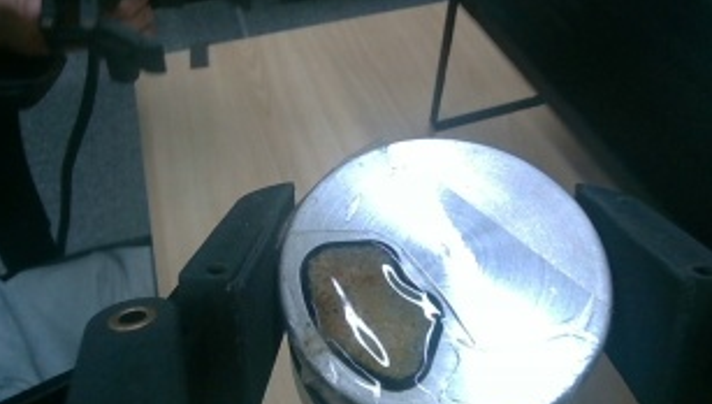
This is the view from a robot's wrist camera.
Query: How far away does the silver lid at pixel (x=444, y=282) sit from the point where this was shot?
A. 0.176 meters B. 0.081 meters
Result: B. 0.081 meters
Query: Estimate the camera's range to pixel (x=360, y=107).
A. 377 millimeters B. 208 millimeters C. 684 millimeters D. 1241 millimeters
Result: C. 684 millimeters
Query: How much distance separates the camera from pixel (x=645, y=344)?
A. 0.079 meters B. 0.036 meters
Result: A. 0.079 meters
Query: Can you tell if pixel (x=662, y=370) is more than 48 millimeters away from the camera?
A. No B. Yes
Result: B. Yes
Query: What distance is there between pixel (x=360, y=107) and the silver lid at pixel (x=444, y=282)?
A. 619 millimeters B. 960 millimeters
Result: A. 619 millimeters
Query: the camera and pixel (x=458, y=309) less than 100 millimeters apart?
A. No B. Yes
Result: B. Yes
